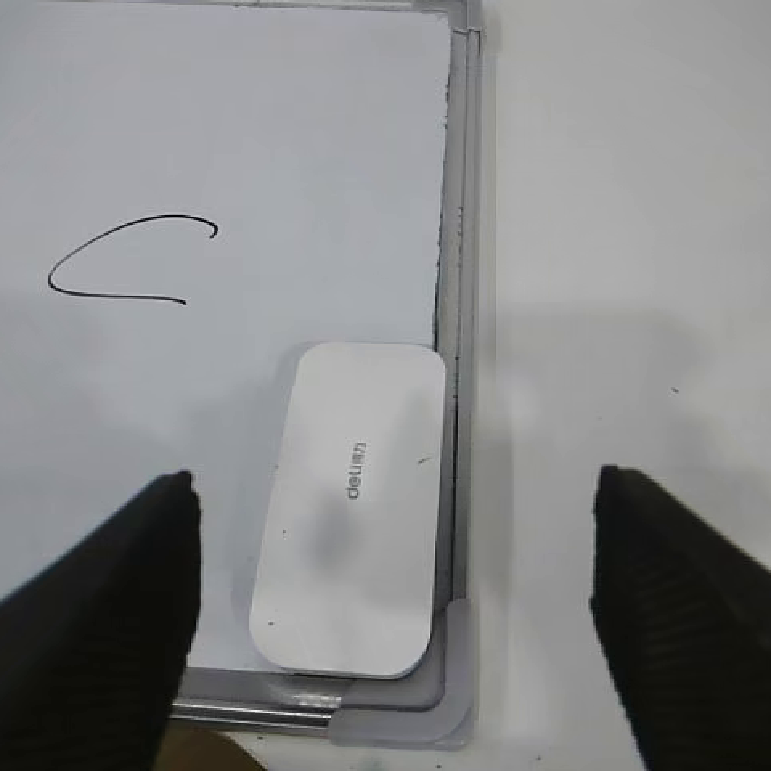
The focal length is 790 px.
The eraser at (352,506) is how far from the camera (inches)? Around 11.1 inches.
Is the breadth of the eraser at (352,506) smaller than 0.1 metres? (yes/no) yes
